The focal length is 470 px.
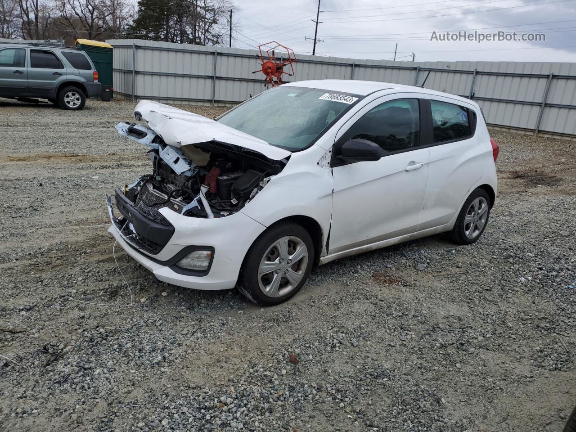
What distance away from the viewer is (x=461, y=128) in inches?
200

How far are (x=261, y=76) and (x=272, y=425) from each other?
1851 cm

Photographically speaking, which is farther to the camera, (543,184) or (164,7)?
(164,7)

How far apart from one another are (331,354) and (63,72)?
13.7 m

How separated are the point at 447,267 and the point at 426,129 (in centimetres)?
145

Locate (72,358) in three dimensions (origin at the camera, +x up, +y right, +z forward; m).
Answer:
(-0.90, -1.37, 2.96)

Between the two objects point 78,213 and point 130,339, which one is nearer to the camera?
point 130,339

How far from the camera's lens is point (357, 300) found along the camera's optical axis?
4012 mm

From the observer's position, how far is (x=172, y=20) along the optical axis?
136 ft

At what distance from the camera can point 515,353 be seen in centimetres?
343

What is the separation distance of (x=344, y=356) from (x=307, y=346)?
0.27 metres

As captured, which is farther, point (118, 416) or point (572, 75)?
point (572, 75)

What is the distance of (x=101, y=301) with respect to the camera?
365 cm

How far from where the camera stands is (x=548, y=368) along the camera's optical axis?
329 centimetres

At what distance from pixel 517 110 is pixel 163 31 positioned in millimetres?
34252

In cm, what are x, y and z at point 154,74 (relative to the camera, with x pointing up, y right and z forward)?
(547, -516, 1795)

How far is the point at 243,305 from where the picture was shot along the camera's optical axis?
3.77m

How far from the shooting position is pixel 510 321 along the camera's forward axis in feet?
12.8

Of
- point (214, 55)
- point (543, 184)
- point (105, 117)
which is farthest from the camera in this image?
point (214, 55)

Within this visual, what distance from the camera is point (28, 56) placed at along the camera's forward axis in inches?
524

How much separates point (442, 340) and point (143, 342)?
2.18 meters

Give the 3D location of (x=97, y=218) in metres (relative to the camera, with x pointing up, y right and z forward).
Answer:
(-0.03, -2.20, 5.39)

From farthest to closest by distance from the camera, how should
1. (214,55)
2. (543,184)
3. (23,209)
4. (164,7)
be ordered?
(164,7), (214,55), (543,184), (23,209)
